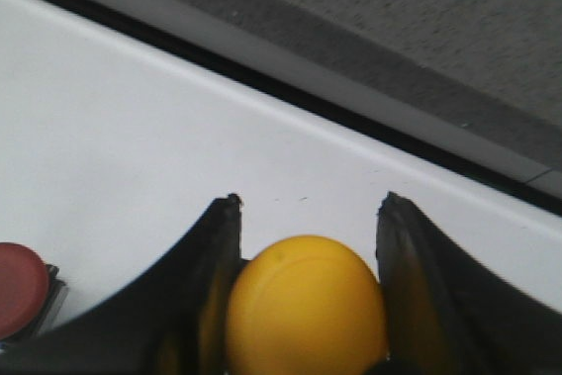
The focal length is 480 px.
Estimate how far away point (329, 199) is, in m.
0.340
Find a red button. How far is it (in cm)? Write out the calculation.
Position in the image: (20, 280)
Edges: (19, 244), (19, 329)
Span in pixels = 329 − 244 = 85 px
Physical span ≈ 3.4 cm
Distance = focal length × physical span / span in pixels = 480 × 3.4 / 85 = 19.2 cm
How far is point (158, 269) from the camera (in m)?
0.084
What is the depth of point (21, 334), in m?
0.221
